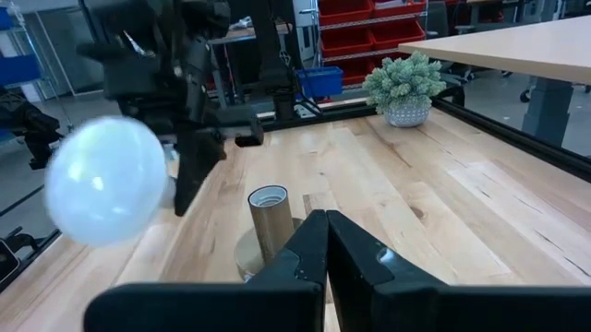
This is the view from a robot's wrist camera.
Q: What's the distance to pixel (515, 21) from the camera position?
Options: 2.980 m | 1.880 m
A: 2.980 m
Q: By how much does the camera's distance to pixel (194, 261) exceed its distance to pixel (257, 213)?
Options: 0.018 m | 0.054 m | 0.011 m | 0.031 m
A: 0.054 m
Q: Depth reading at pixel (162, 235)?
Options: 0.392 m | 0.190 m | 0.045 m | 0.092 m
A: 0.392 m
Q: what is distance between pixel (515, 21) and pixel (73, 190)
Options: 8.396 m | 0.862 m | 1.841 m | 3.932 m
A: 3.932 m
